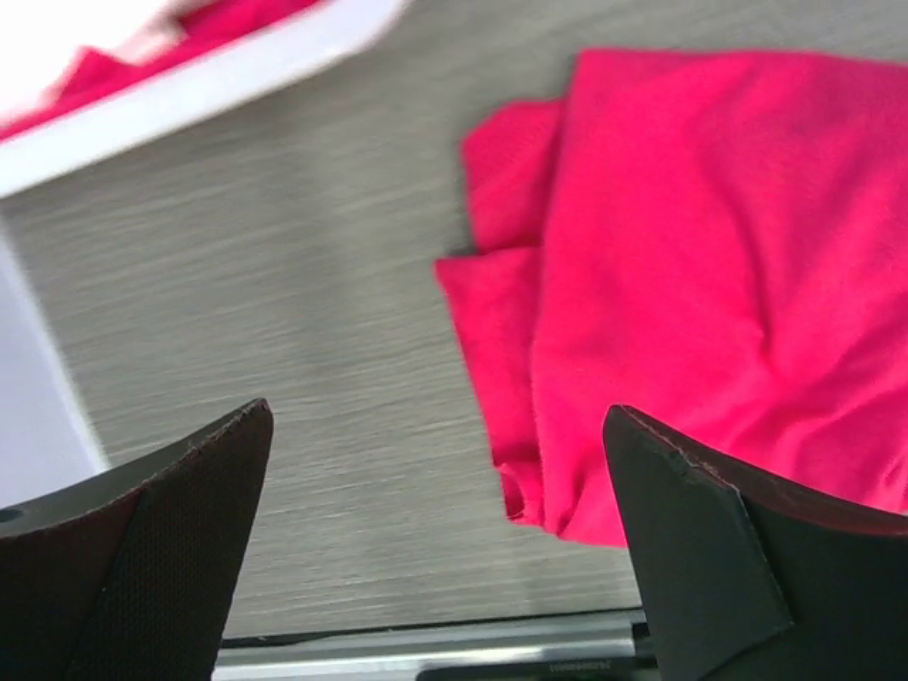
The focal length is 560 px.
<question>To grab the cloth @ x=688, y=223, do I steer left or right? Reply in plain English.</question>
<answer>That's right.</answer>
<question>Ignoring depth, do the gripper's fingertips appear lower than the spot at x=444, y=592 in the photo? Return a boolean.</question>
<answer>False.</answer>
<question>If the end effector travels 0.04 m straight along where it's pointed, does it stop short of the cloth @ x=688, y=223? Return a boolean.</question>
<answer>true</answer>
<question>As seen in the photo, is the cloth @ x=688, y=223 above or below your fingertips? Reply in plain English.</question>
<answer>The cloth @ x=688, y=223 appears above the fingertips in the photo.</answer>
